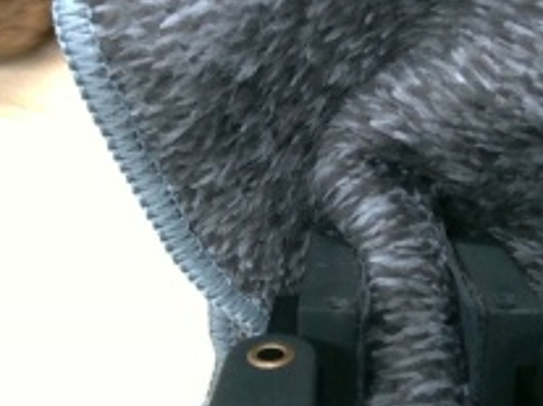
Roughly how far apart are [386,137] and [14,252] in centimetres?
16.1

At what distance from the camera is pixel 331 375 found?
2.91 inches

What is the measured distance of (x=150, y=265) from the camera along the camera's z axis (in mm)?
193

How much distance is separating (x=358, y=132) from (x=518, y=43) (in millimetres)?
27

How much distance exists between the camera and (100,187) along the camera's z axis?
0.213m

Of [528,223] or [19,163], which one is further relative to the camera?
[19,163]

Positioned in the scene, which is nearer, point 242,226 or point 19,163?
point 242,226

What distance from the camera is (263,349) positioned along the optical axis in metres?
0.072

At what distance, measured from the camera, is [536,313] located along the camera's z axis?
0.231 ft

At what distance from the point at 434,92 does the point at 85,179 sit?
0.159m

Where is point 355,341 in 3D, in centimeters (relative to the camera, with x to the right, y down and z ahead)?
(1.1, 1.8, 7.4)

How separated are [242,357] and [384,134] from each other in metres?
0.041

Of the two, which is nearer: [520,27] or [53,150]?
[520,27]

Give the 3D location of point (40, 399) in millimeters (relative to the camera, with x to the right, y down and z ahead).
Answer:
(-69, 60, 180)

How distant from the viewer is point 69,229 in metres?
0.207

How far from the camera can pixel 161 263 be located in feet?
0.633

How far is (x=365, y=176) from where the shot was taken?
0.299 feet

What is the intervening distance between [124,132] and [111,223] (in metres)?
0.125

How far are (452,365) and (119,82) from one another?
0.061 meters

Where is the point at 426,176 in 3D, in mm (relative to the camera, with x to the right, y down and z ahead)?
(25, -4, 92)

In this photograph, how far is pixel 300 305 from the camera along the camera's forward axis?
76 mm
